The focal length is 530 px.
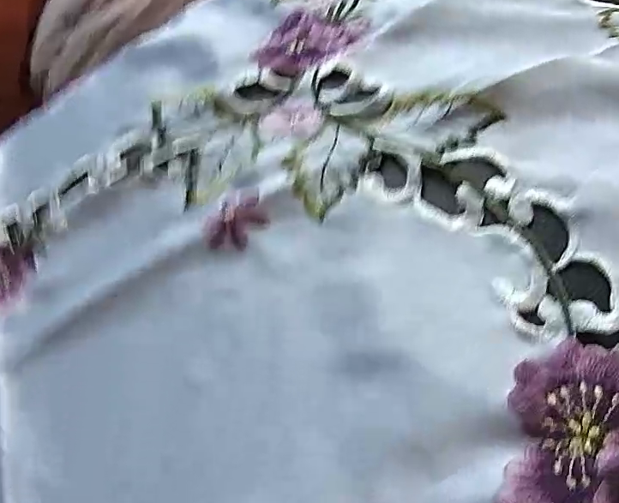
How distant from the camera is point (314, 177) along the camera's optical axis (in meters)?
0.213

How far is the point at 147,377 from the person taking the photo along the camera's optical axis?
7.22 inches

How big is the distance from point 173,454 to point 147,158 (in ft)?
0.499

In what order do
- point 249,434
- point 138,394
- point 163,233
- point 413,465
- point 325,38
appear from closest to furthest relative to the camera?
point 413,465, point 249,434, point 138,394, point 163,233, point 325,38

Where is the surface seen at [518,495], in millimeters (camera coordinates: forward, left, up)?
(124, -59, -62)

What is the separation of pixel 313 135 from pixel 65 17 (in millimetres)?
389

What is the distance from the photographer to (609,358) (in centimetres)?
13.8

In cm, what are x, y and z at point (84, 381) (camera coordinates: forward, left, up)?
(19.1, 8.9, -4.9)

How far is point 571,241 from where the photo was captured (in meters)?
0.165

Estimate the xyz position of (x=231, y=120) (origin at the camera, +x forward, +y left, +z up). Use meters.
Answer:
(0.251, 0.035, 0.065)

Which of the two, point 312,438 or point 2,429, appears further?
point 2,429

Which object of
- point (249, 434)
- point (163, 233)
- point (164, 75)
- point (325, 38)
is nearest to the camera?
point (249, 434)

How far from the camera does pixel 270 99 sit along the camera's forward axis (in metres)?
0.251

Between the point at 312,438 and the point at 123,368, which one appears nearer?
the point at 312,438

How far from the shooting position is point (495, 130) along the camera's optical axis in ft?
0.659

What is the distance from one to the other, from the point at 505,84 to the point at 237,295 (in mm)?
147

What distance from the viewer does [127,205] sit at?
240 mm

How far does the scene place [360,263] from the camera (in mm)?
184

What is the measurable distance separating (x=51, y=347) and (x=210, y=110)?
0.139m

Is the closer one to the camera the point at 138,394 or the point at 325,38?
the point at 138,394

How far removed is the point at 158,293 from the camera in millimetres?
204

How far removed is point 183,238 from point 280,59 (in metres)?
0.117

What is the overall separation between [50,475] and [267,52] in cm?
23.3
